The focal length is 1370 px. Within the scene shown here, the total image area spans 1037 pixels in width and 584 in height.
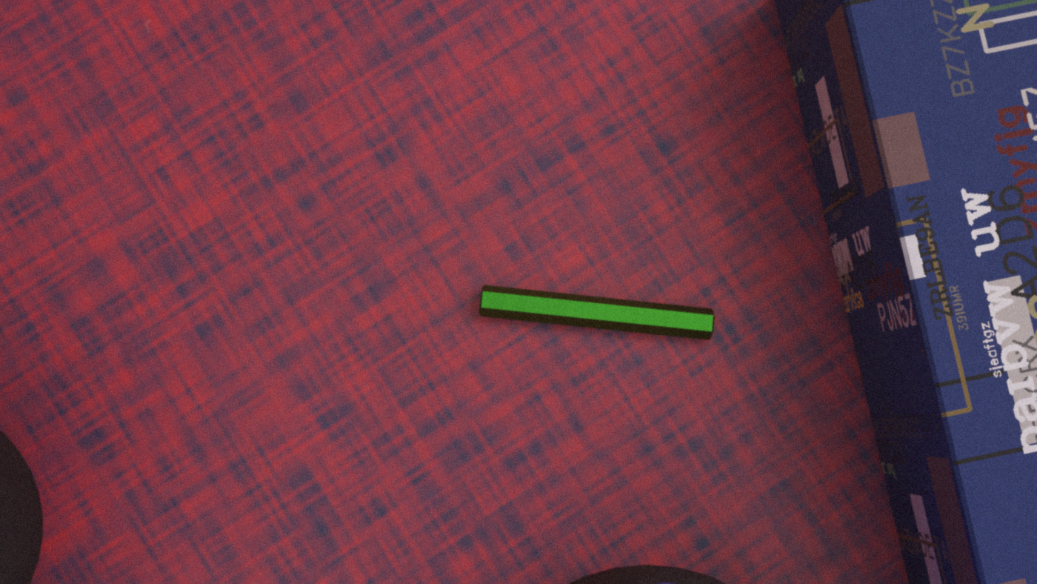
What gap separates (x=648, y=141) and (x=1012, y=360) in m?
0.107

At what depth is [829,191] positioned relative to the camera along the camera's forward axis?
0.331 meters

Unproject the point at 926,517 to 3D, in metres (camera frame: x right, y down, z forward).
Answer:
(0.091, 0.050, 0.306)

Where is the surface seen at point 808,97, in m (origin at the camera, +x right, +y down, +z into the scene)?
(0.071, -0.047, 0.333)

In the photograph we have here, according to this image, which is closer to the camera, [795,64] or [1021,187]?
[1021,187]

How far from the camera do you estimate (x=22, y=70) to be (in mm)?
345

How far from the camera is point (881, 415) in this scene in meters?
0.326

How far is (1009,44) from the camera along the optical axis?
288mm

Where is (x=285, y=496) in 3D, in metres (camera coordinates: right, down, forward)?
(-0.057, 0.050, 0.335)

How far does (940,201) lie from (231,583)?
188 mm

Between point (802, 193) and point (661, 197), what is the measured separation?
3.5cm

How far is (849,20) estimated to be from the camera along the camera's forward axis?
0.947ft

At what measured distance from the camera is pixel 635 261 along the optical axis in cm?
34.2

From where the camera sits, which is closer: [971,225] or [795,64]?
[971,225]

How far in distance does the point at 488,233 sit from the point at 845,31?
0.101 metres

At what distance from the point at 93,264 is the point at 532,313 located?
11.0 centimetres

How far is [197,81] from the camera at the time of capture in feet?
1.133

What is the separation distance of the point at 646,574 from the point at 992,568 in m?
0.076

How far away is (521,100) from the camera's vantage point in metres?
0.345

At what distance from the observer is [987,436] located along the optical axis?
0.918 feet

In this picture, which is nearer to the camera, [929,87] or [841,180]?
[929,87]
